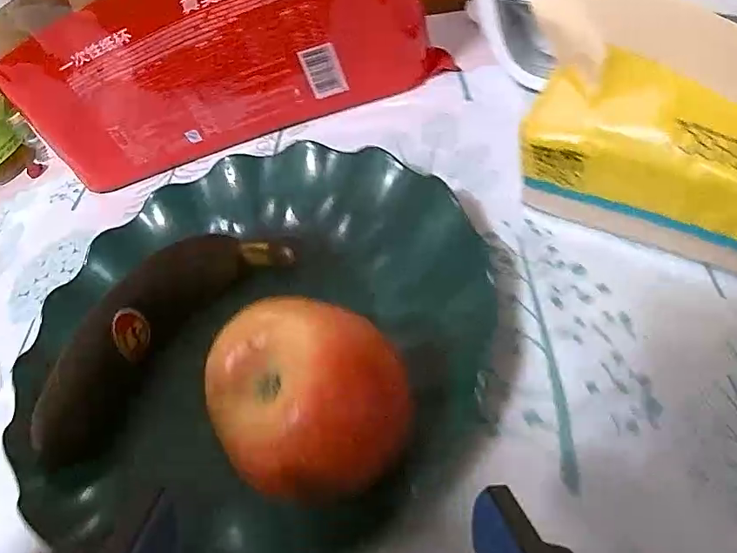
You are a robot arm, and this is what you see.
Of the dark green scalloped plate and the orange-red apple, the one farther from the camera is the dark green scalloped plate.
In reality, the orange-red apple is 6.7 centimetres wide.
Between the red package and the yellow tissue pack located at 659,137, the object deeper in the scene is the red package.
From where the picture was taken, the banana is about 23.5 centimetres away.
